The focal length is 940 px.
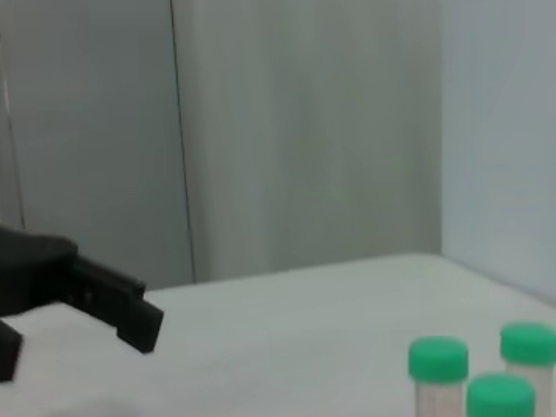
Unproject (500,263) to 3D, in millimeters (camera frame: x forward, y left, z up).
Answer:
(867, -205, -50)

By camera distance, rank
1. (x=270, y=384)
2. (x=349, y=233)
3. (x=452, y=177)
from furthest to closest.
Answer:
(x=349, y=233), (x=452, y=177), (x=270, y=384)

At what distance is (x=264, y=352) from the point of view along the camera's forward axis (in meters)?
0.728

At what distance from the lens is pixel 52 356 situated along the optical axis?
73.8 cm

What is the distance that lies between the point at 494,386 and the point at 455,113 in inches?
24.08

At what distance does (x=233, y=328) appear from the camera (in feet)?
2.560

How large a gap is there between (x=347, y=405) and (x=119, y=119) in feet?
4.161

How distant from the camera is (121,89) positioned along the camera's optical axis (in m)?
1.797

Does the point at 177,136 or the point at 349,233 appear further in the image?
the point at 177,136

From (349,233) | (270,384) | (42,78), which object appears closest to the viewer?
(270,384)

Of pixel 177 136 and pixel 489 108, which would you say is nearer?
pixel 489 108

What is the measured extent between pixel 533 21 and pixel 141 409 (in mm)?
437

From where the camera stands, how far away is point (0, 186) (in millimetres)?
1779

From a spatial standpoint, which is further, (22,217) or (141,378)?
(22,217)

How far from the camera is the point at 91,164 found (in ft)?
5.976

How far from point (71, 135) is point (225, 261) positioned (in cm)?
37.8

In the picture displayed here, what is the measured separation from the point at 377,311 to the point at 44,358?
10.89 inches

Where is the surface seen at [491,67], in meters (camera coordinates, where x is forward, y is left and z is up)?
(0.837, -0.189, 0.125)

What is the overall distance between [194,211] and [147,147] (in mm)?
161

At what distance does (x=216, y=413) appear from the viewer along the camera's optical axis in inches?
24.73

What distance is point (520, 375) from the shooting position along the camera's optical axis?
1.154 feet

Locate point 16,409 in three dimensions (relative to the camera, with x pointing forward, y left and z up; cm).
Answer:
(64.9, 17.7, -13.7)

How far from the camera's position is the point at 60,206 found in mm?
1825
